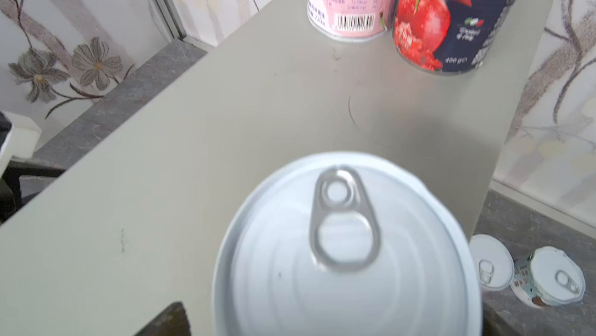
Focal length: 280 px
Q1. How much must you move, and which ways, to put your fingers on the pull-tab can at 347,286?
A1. 0.7 centimetres right, 2.1 centimetres up and 0.5 centimetres back

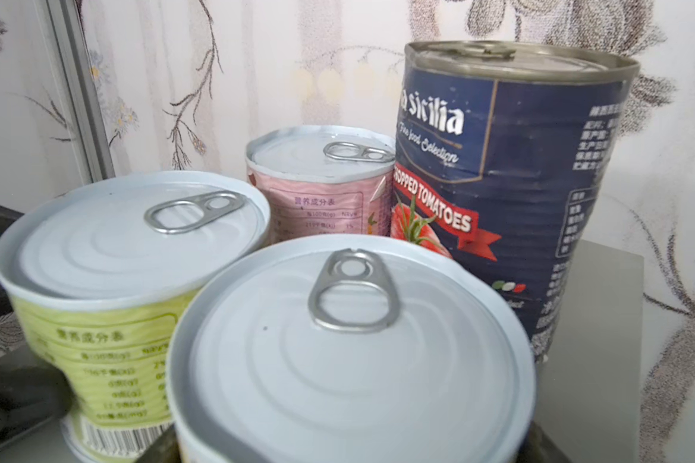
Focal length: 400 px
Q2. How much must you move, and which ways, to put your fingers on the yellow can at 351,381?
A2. 0.1 centimetres right, 2.5 centimetres up and 0.6 centimetres back

